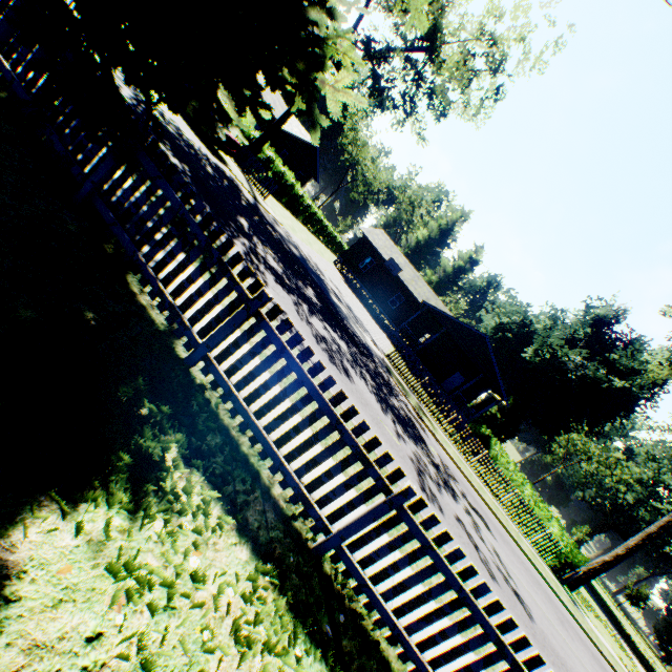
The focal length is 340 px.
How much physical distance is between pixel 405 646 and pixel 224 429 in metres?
2.89

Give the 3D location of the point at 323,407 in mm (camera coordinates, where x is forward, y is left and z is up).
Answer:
(3547, 127, -759)

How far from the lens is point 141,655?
6.10 ft

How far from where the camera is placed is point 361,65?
4.01m

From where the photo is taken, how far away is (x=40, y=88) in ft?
14.2

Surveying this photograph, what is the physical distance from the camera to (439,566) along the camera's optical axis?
3.33m

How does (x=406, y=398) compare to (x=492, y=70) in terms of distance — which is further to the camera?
(x=492, y=70)

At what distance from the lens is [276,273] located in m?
10.8

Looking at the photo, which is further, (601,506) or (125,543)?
(601,506)

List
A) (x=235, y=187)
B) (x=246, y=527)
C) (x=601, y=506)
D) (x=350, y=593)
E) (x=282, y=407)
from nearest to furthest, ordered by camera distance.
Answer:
1. (x=246, y=527)
2. (x=350, y=593)
3. (x=282, y=407)
4. (x=235, y=187)
5. (x=601, y=506)

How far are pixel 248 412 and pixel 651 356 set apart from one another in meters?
49.9

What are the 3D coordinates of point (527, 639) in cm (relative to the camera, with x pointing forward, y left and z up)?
(320, -183, -290)

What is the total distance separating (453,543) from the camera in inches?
296

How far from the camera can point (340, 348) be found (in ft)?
37.1

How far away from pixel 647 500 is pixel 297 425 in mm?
90780

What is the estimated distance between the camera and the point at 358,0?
450 cm

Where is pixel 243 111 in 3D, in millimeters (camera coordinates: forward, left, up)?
(4312, 1193, 2877)

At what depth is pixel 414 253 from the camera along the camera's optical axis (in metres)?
66.8

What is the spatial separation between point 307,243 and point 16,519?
2640 centimetres

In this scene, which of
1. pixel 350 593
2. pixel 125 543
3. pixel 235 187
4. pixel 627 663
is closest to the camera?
pixel 125 543

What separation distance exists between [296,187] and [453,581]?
34348 mm

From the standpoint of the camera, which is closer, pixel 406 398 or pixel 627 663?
pixel 406 398

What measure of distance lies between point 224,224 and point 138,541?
8718mm
